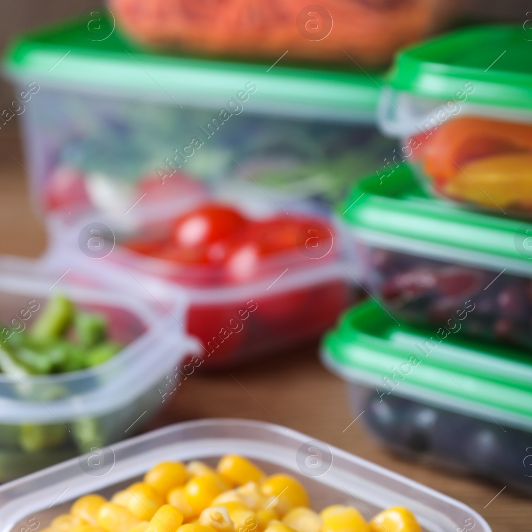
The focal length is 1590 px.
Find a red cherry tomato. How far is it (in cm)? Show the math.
Pixel: (206, 225)
Opposite edges: (172, 236), (241, 215)
Span in the image = √((241 − 172)² + (236 − 215)²) = 72 px
Actual span ≈ 2.8 cm
Depth = focal length × actual span / span in the image = 1590 × 2.8 / 72 = 61.8 cm
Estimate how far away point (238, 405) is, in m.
0.57
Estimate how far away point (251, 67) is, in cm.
61.7
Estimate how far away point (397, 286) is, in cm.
53.0
